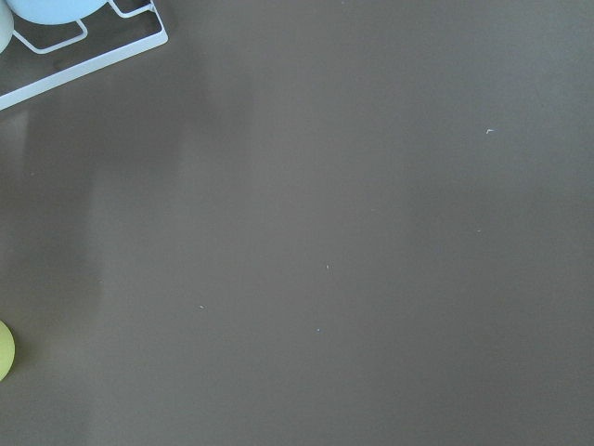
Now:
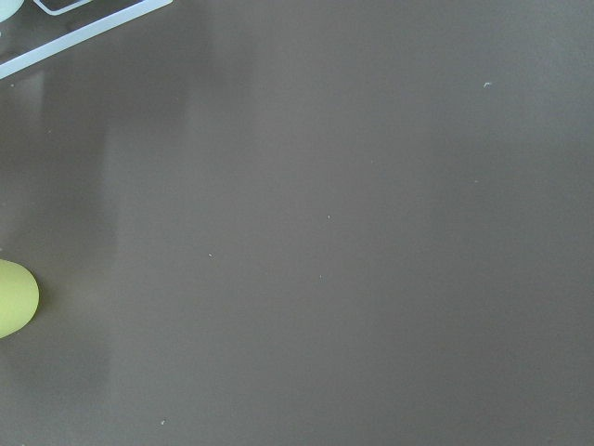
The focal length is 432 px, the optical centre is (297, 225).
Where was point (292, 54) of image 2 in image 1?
[290, 98]
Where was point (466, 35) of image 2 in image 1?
[465, 83]
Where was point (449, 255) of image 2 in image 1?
[451, 307]
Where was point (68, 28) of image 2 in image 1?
[56, 67]
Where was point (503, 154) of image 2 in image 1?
[504, 203]
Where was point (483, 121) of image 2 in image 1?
[483, 169]
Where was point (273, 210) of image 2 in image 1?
[268, 259]
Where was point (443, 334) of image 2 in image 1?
[445, 392]
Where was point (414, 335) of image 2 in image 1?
[415, 393]
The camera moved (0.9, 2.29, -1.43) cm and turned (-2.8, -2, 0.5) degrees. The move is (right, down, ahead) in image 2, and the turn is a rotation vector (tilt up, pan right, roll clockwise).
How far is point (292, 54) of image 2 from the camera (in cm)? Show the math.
In image 1: (290, 98)
Lens distortion: small
Without the rotation = (290, 98) rotated by (2.8, 2, -0.5) degrees = (304, 75)
Shift in y = 75 - 54 = 21 px
Pixels from centre = 75 - 225 = -150 px
Depth = (focal length * move down - pixels from centre * move ahead) / shift = (432 * 2.29 - (-150) * (-1.43)) / 21 = (989.28 - 214.5) / 21 = 774.78 / 21 = 36.9 cm
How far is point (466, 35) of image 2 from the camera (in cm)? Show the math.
In image 1: (465, 83)
Lens distortion: small
Without the rotation = (465, 83) rotated by (2.8, 2, -0.5) degrees = (484, 55)
Shift in y = 55 - 35 = 20 px
Pixels from centre = 55 - 225 = -170 px
Depth = (focal length * move down - pixels from centre * move ahead) / shift = (432 * 2.29 - (-170) * (-1.43)) / 20 = (989.28 - 243.1) / 20 = 746.18 / 20 = 37.3 cm
